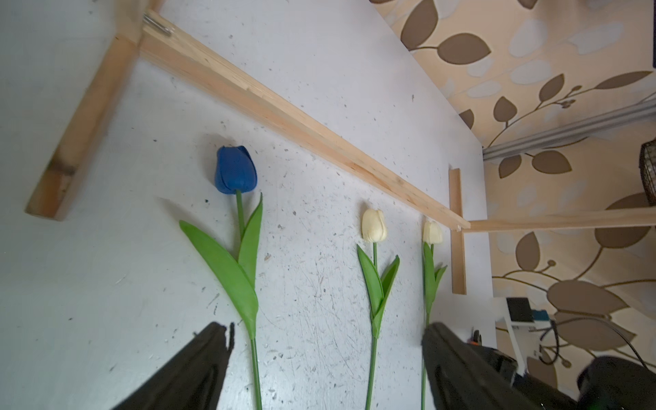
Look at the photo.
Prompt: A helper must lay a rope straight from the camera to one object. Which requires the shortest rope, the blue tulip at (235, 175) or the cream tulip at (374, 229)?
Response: The blue tulip.

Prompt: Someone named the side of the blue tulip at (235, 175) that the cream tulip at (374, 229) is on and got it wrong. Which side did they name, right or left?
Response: Left.

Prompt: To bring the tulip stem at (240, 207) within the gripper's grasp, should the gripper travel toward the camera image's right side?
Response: No.

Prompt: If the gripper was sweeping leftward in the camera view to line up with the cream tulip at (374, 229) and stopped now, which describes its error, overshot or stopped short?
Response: Overshot.

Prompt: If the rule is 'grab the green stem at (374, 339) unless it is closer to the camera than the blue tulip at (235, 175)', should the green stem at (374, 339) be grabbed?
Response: Yes.

